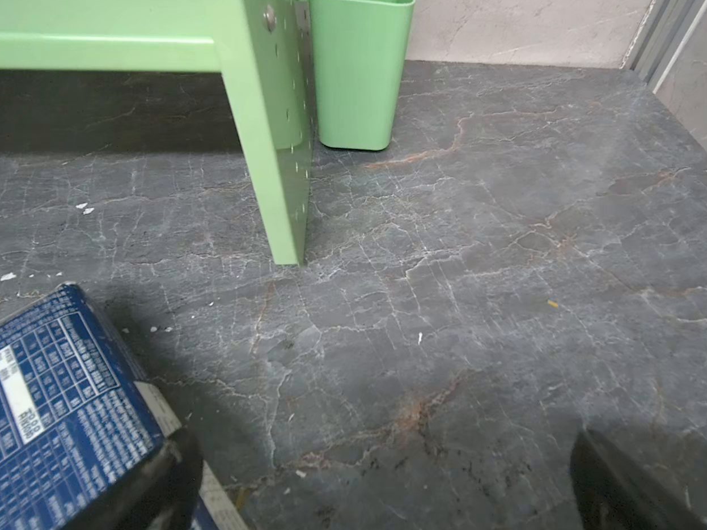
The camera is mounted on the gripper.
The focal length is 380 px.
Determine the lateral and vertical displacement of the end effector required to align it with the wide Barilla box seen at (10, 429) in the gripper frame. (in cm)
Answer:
Go 13.3 cm to the left and 3.3 cm down.
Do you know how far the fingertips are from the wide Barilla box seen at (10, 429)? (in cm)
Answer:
Distance from the fingertips to the wide Barilla box: 14.0 cm.
